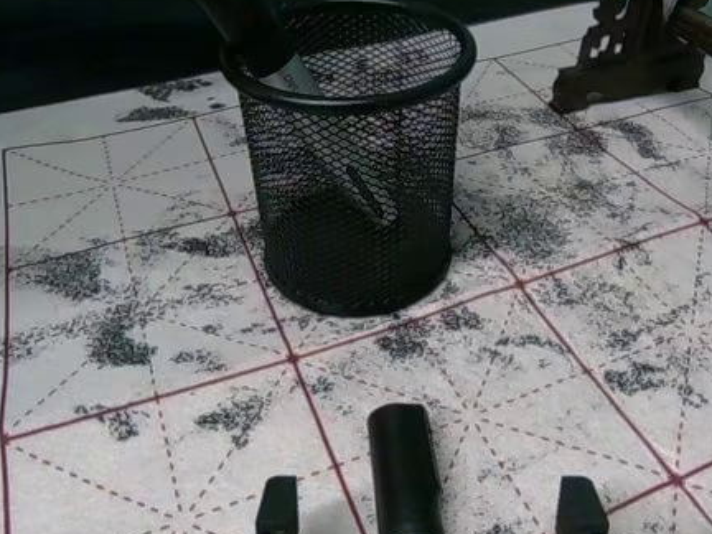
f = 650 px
I want to know how far pixel x=599, y=215 is from the camera. Answer in mm. A rough figure will do.
Roughly 311 mm.
I want to know how far pixel x=73, y=322 is from the camera. Answer in mm. A rough figure will do.
Roughly 273 mm.
I want to know how far pixel x=518, y=106 is from the camera. Answer in mm. A rough figure will do.
Roughly 394 mm.
I want to know how far pixel x=262, y=355 is from the camera. Answer in mm. A rough figure will do.
Roughly 255 mm.
I want to know how far pixel x=513, y=106 is from the camera. Answer in mm. A rough figure will do.
Roughly 394 mm.
I want to know how far pixel x=557, y=93 is from the camera. Answer in mm. A rough figure will do.
Roughly 382 mm.
Where along the depth axis is pixel x=491, y=70, counting from the camera (mm)? A rough figure will do.
Depth: 431 mm.
